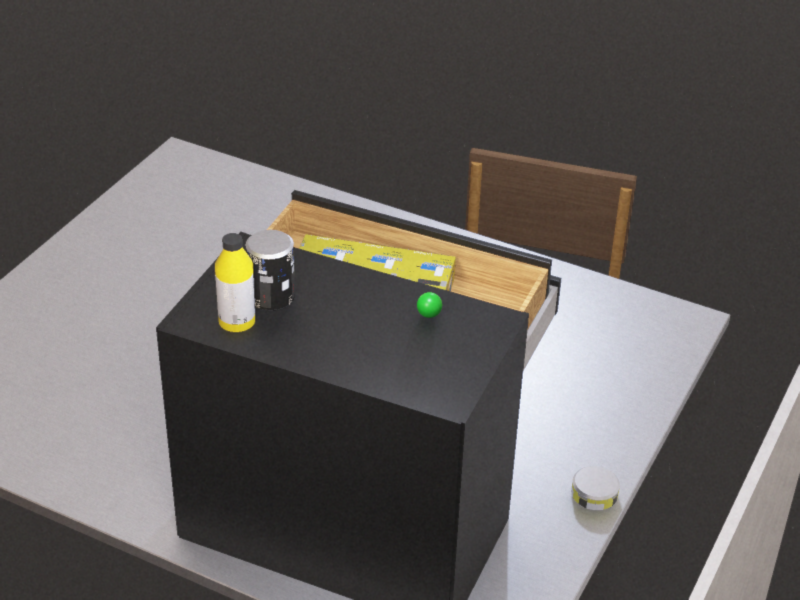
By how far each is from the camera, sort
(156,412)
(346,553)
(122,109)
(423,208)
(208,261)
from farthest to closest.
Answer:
(122,109)
(423,208)
(208,261)
(156,412)
(346,553)

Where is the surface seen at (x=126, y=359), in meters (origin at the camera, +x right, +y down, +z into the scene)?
(-0.544, 0.118, 2.988)

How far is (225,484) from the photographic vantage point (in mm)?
2484

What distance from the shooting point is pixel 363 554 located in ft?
8.019

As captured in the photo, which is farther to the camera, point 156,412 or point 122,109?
point 122,109

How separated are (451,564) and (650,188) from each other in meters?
3.014

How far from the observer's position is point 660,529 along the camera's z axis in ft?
12.924

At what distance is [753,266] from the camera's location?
483.7 cm

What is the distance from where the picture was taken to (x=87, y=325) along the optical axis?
10.061ft

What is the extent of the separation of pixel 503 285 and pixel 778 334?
223.7 cm

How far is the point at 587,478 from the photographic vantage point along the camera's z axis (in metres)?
2.711

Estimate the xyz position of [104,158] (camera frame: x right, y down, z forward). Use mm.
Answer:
(-1030, -493, 5237)

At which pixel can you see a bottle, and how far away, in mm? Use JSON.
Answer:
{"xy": [234, 285], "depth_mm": 2271}

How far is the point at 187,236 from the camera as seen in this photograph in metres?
3.311

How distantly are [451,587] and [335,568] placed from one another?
0.209 metres

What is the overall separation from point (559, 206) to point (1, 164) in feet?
7.449

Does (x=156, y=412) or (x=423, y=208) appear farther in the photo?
(x=423, y=208)

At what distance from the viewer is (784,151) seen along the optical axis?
5.371 m
